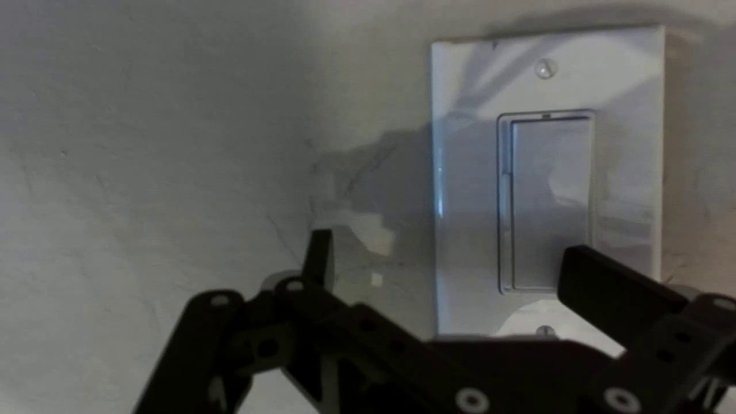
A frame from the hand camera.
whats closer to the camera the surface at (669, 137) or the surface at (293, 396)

the surface at (669, 137)

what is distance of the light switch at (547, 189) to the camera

14.9 cm

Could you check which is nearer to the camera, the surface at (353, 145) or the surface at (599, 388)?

the surface at (599, 388)

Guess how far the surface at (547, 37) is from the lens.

15.0 cm

